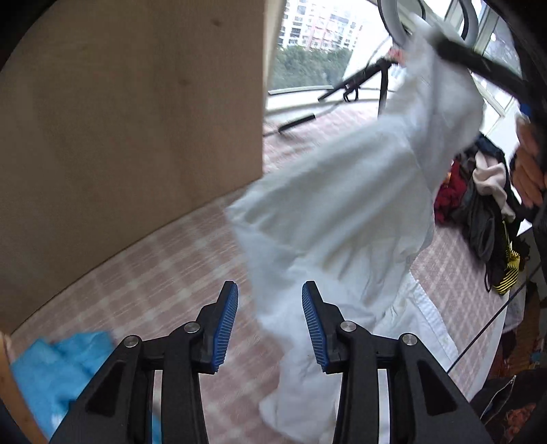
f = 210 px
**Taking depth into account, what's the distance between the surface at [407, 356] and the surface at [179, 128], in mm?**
~247 mm

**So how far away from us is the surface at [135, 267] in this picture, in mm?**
It's 212 mm away.

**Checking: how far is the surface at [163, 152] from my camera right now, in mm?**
Roughly 193 mm from the viewpoint.

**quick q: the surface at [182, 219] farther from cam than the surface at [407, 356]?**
yes

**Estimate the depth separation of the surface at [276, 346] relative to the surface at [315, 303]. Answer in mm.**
That's about 104 mm.

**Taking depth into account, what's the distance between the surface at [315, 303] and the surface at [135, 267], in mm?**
It's about 217 mm.

